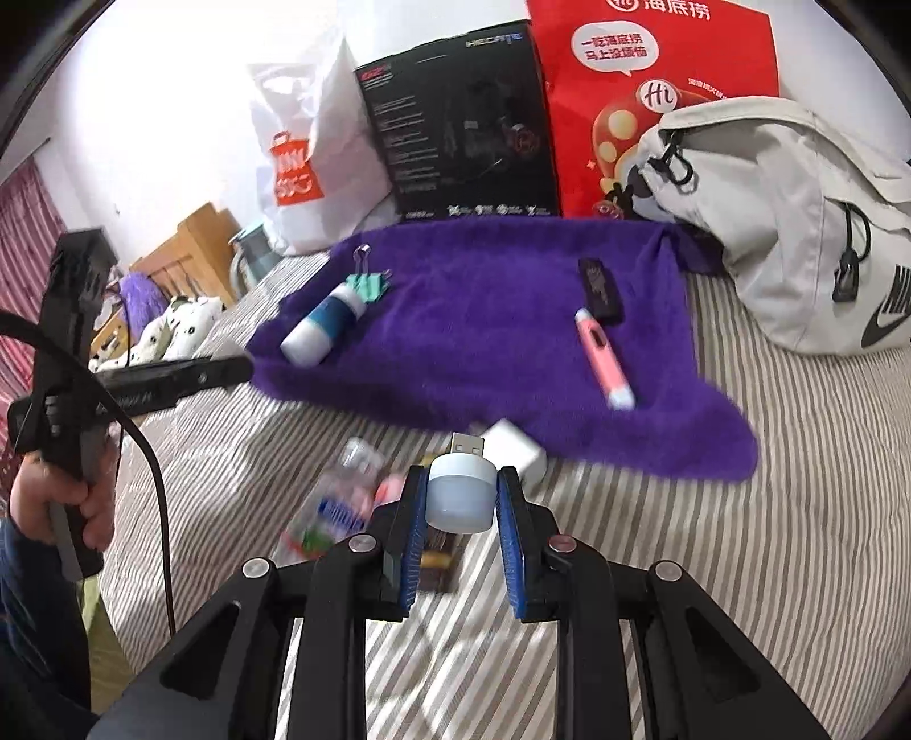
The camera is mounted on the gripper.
**would the small USB light at (459, 493) be more than 0.35in across
A: No
B: Yes**
B

**Estimate the distance from the camera to the small USB light at (459, 493).
A: 7in
B: 4in
C: 11in**
B

